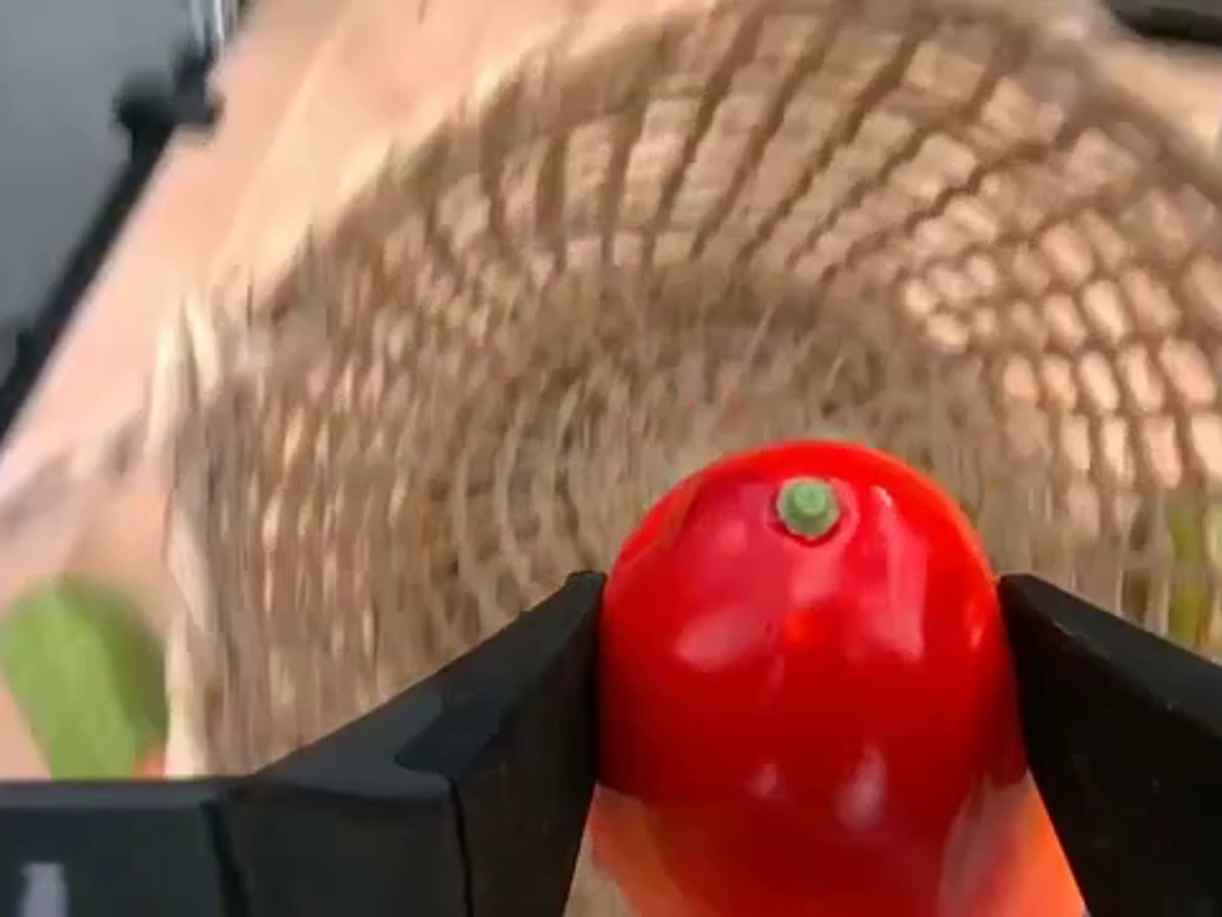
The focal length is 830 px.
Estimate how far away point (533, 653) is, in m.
0.080
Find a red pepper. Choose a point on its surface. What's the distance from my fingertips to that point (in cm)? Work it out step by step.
Where the fingertips would meet: at (816, 603), depth ≈ 10.9 cm
Red pepper: at (803, 668), depth ≈ 8.0 cm
Ahead = object depth - fingertip depth = 8.0 - 10.9 = -2.9 cm
Right of the fingertips ≈ -0.4 cm
Down from the fingertips ≈ 0.1 cm
Straight-line distance = sqrt(ahead^2 + right^2 + down^2) = sqrt((-2.9)^2 + (-0.4)^2 + 0.1^2) = 2.9 cm
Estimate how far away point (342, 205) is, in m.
0.161
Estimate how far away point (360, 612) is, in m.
0.322
